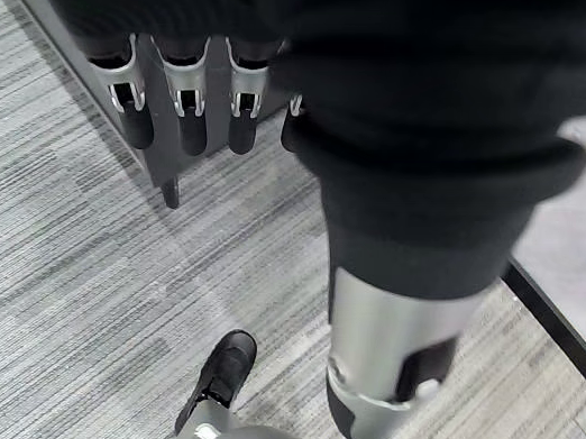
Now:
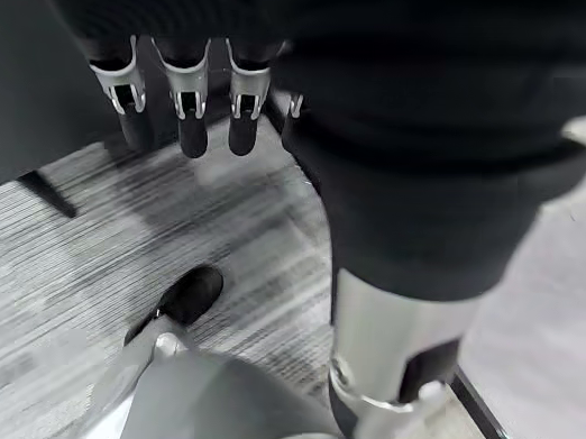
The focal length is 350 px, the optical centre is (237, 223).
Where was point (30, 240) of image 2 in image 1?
[140, 233]
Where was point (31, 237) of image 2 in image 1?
[140, 229]
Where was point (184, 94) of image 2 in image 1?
on the gripper
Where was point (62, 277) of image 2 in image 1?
[176, 265]
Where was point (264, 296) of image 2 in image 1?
hidden
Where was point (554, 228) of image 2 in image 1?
out of view
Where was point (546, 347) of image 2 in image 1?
out of view
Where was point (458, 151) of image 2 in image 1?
on the gripper
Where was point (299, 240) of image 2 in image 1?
hidden
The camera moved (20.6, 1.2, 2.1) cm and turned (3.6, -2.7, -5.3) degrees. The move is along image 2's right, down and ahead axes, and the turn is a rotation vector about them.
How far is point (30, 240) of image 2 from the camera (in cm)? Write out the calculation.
In image 1: (140, 233)
Lens distortion: small
Corrected for the turn = (140, 233) rotated by (-3.6, 2.7, 5.3) degrees = (156, 247)
Shift in x = 156 - 30 = 126 px
Pixels from centre = 156 - 237 = -81 px
Depth = (focal length * move right - pixels from centre * move ahead) / shift = (350 * 20.6 - (-81) * 2.1) / 126 = (7210 - (-170.1)) / 126 = 7380.1 / 126 = 58.6 cm
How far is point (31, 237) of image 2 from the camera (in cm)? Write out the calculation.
In image 1: (140, 229)
Lens distortion: small
Corrected for the turn = (140, 229) rotated by (-3.6, 2.7, 5.3) degrees = (156, 243)
Shift in x = 156 - 31 = 125 px
Pixels from centre = 156 - 237 = -81 px
Depth = (focal length * move right - pixels from centre * move ahead) / shift = (350 * 20.6 - (-81) * 2.1) / 125 = (7210 - (-170.1)) / 125 = 7380.1 / 125 = 59.0 cm
